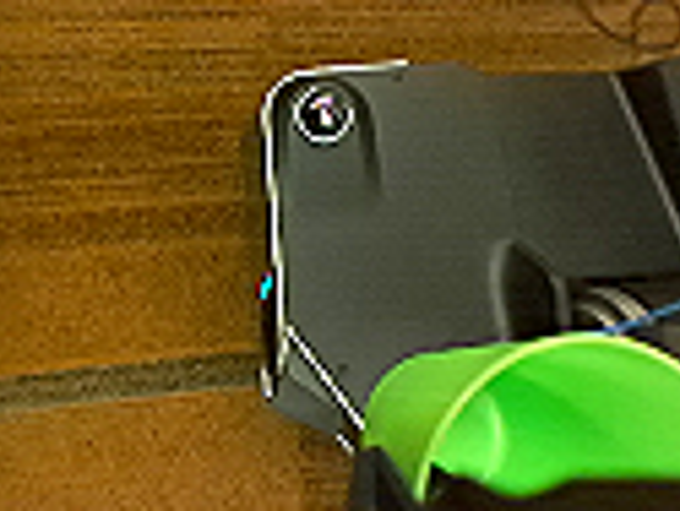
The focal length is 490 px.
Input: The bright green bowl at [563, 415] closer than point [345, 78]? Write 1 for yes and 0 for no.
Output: 1
